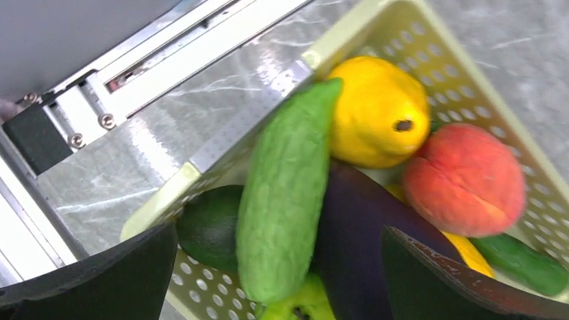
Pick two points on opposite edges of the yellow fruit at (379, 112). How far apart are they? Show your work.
True size: about 6.4 cm
Opposite edges: (378, 58), (381, 167)
Size in the image = sqrt((381 - 378)^2 + (167 - 58)^2) = 109 px
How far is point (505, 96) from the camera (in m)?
0.27
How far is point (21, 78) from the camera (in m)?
0.27
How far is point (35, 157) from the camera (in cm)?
28.4
